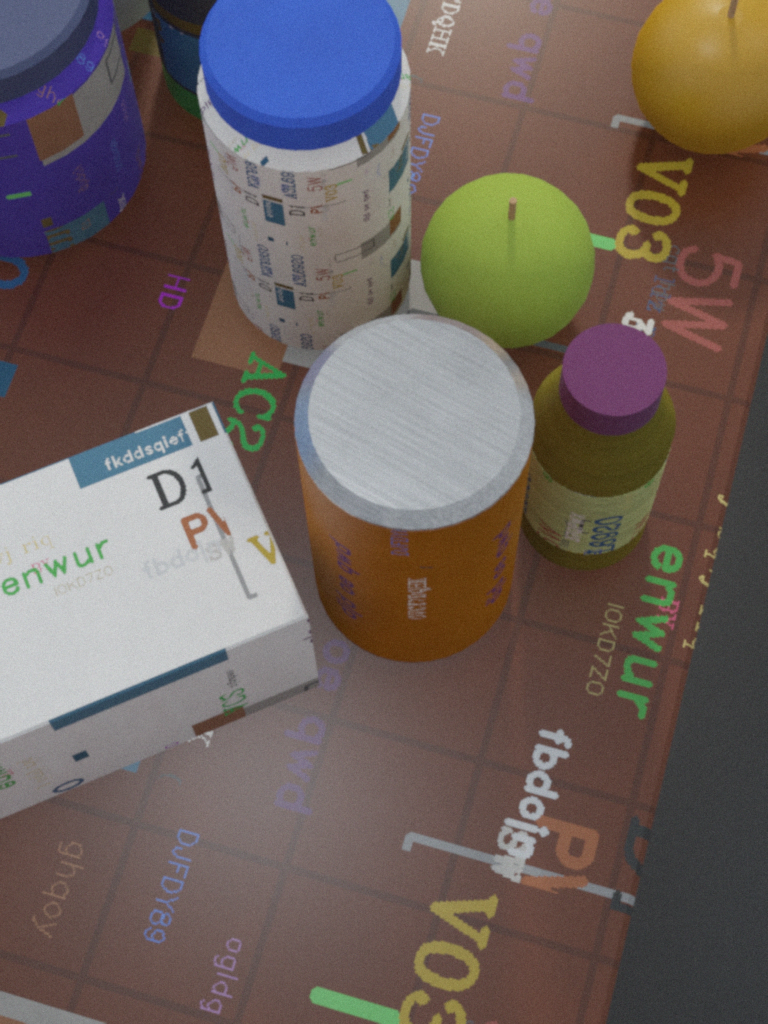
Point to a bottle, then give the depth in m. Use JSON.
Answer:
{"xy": [598, 448], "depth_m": 0.511}

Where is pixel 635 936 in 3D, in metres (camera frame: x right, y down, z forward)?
(0.211, 0.356, 1.459)

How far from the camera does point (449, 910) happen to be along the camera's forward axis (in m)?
0.543

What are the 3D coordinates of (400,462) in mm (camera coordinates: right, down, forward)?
(4, -13, 469)

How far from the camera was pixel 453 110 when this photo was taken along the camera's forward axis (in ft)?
2.168

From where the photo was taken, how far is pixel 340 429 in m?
0.473

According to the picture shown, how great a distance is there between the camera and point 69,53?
55.7 centimetres

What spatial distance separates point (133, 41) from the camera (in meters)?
0.676

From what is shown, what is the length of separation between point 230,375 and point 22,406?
0.243 feet

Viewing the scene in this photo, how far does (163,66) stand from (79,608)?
0.243 meters

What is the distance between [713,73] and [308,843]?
0.296 metres

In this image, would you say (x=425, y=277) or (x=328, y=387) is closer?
(x=328, y=387)

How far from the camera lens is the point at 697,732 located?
60.15 inches

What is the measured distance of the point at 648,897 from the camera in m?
1.472

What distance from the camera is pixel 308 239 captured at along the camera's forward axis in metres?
0.548

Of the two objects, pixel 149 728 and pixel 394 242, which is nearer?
pixel 149 728

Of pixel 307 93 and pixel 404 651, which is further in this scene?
pixel 404 651

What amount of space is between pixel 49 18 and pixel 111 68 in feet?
0.114
